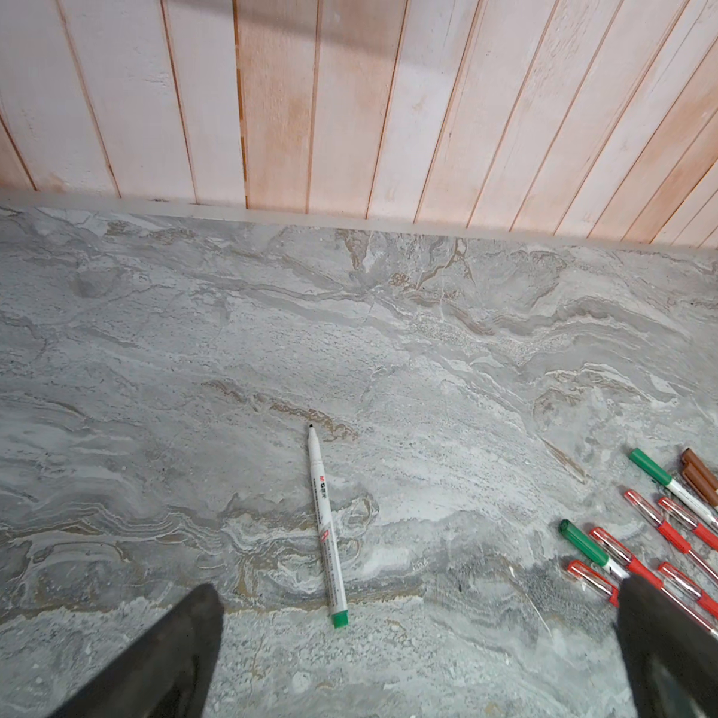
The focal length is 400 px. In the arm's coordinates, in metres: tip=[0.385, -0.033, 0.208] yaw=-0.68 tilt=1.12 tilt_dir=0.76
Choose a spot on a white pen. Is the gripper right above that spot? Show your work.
White pen: pixel (340, 619)
Going straight down, the gripper lands at: (333, 657)
Error right in the picture ~ 0.001 m
Error up in the picture ~ 0.018 m
Picture right, in the arm's axes = (cos(yaw), sin(yaw)) = (cos(-0.68), sin(-0.68)) = (0.778, -0.629)
Picture up, in the arm's axes = (-sin(yaw), cos(yaw)) = (0.629, 0.778)
Move = error right * picture right + error up * picture up = 0.001 * (0.778, -0.629) + 0.018 * (0.629, 0.778) = (0.012, 0.013) m
New position = tip + move = (0.385, -0.033) + (0.012, 0.013) = (0.397, -0.020) m
Distance to move = sqrt(0.012**2 + 0.013**2) = 0.018 m
Lined up (within 0.02 m)? 0.018 < 0.02, so yes
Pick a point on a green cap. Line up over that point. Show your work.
Green cap: pixel (568, 529)
Going straight down, the gripper lands at: (333, 657)
Error right in the picture ~ 0.177 m
Error up in the picture ~ 0.080 m
Picture right, in the arm's axes = (cos(yaw), sin(yaw)) = (cos(-0.68), sin(-0.68)) = (0.778, -0.629)
Picture up, in the arm's axes = (-sin(yaw), cos(yaw)) = (0.629, 0.778)
Move = error right * picture right + error up * picture up = 0.177 * (0.778, -0.629) + 0.080 * (0.629, 0.778) = (0.188, -0.049) m
New position = tip + move = (0.385, -0.033) + (0.188, -0.049) = (0.573, -0.082) m
Distance to move = sqrt(0.188**2 + (-0.049)**2) = 0.194 m
Lined up before moving (within 0.02 m)? 0.194 >= 0.02, so no
